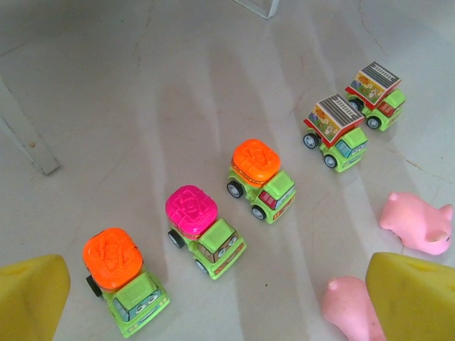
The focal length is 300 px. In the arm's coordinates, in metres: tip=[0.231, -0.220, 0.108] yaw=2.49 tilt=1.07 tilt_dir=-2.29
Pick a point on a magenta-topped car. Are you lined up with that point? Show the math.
Magenta-topped car: pixel (202, 231)
Going straight down, the gripper lands at: (196, 314)
Gap right in the image ≈ 0.000 m
Gap up in the image ≈ 0.038 m
Image right, in the arm's axes = (cos(yaw), sin(yaw)) = (cos(2.49), sin(2.49)) = (-0.795, 0.606)
Image up, in the arm's axes = (-sin(yaw), cos(yaw)) = (-0.606, -0.795)
Move = gap right * image right + gap up * image up = 0.000 * (-0.795, 0.606) + 0.038 * (-0.606, -0.795) = (-0.023, -0.030) m
Goal = tip + move = (0.231, -0.220) + (-0.023, -0.030) = (0.208, -0.250) m
Length of the move = sqrt((-0.023)^2 + (-0.030)^2) = 0.038 m
Lined up (within 0.02 m)? 0.038 >= 0.02, so no
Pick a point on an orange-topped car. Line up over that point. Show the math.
Orange-topped car: pixel (124, 280)
Going straight down, the gripper lands at: (196, 314)
Gap right in the image ≈ -0.038 m
Gap up in the image ≈ 0.010 m
Image right, in the arm's axes = (cos(yaw), sin(yaw)) = (cos(2.49), sin(2.49)) = (-0.795, 0.606)
Image up, in the arm's axes = (-sin(yaw), cos(yaw)) = (-0.606, -0.795)
Move = gap right * image right + gap up * image up = -0.038 * (-0.795, 0.606) + 0.010 * (-0.606, -0.795) = (0.024, -0.031) m
Goal = tip + move = (0.231, -0.220) + (0.024, -0.031) = (0.255, -0.251) m
Length of the move = sqrt(0.024^2 + (-0.031)^2) = 0.039 m
Lined up to begin with (within 0.02 m)? 0.039 >= 0.02, so no
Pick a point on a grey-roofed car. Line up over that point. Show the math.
Grey-roofed car: pixel (337, 130)
Going straight down, the gripper lands at: (196, 314)
Gap right in the image ≈ 0.095 m
Gap up in the image ≈ 0.116 m
Image right, in the arm's axes = (cos(yaw), sin(yaw)) = (cos(2.49), sin(2.49)) = (-0.795, 0.606)
Image up, in the arm's axes = (-sin(yaw), cos(yaw)) = (-0.606, -0.795)
Move = gap right * image right + gap up * image up = 0.095 * (-0.795, 0.606) + 0.116 * (-0.606, -0.795) = (-0.146, -0.035) m
Goal = tip + move = (0.231, -0.220) + (-0.146, -0.035) = (0.085, -0.255) m
Length of the move = sqrt((-0.146)^2 + (-0.035)^2) = 0.150 m
Lined up to begin with (within 0.02 m)? 0.150 >= 0.02, so no
